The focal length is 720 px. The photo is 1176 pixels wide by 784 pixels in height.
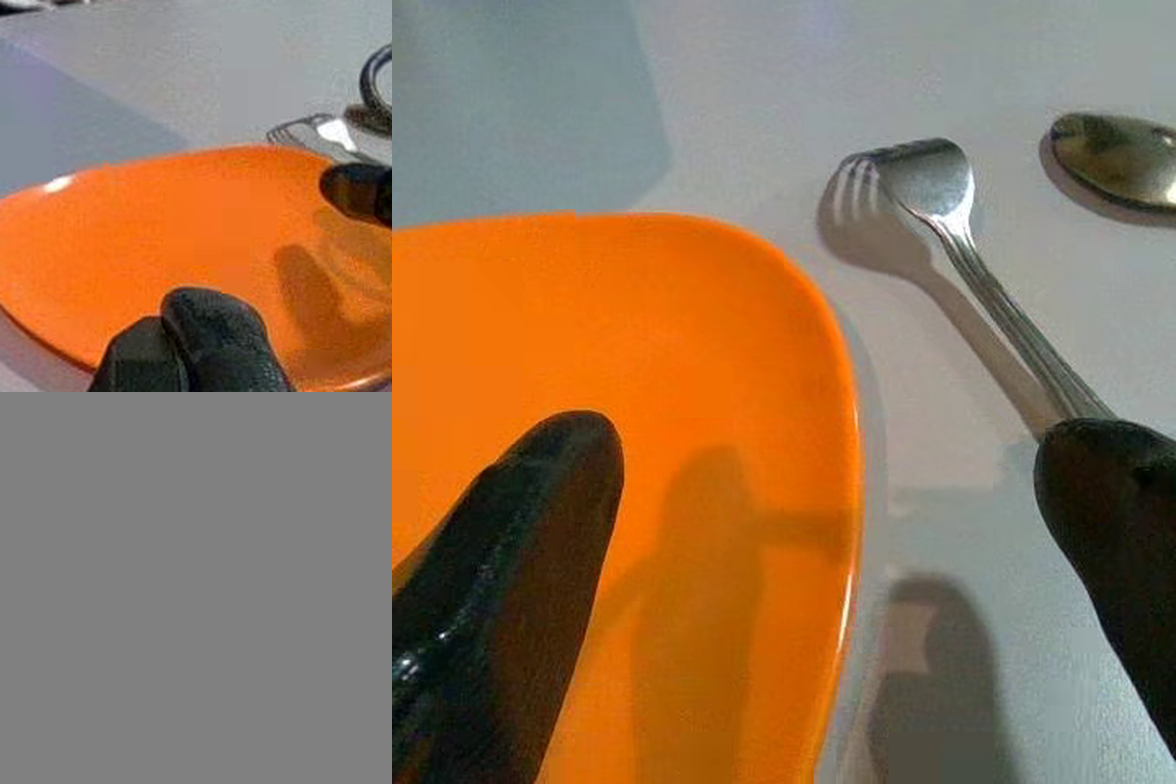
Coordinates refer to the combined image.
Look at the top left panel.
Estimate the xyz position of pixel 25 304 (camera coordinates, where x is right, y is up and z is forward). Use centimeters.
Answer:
(-8.0, -5.1, 32.7)

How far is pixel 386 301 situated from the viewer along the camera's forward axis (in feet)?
1.134

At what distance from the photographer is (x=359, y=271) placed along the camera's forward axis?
0.368m

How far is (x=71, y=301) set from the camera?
33.6cm

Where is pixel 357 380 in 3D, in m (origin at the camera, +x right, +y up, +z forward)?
(0.065, -0.075, 0.294)

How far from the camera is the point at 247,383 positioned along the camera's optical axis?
71 millimetres

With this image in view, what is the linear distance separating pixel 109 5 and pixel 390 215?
0.608 m

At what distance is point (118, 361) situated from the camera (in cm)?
7.6

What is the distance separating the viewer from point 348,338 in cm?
32.1

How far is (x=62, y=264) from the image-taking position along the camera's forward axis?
36.5cm

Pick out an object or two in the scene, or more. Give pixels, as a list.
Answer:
- plate (198, 250)

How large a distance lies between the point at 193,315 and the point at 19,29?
75.9cm

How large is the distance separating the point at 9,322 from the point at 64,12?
23.35 inches

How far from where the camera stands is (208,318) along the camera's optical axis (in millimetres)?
84
